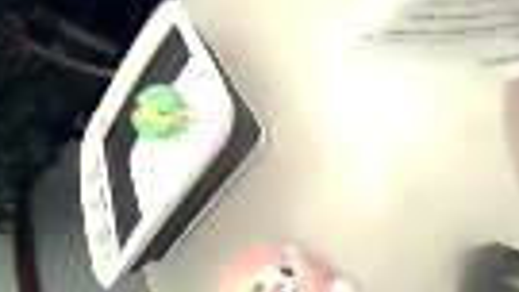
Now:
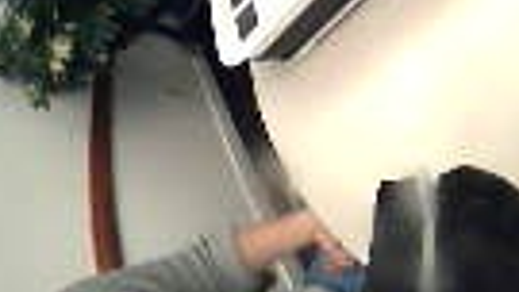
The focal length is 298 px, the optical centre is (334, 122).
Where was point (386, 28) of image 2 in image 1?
[235, 237]
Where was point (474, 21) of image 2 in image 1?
[308, 242]
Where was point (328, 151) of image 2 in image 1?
out of view
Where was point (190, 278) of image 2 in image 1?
out of view
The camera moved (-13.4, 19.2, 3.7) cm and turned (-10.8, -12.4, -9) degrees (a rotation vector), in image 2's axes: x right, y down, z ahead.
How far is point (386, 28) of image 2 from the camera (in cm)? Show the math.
In image 1: (235, 237)
Lens distortion: too large to triangulate
Depth ~ 38.5 cm
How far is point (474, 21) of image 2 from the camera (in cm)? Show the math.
In image 1: (308, 242)
Lens distortion: too large to triangulate
Depth ~ 31.3 cm
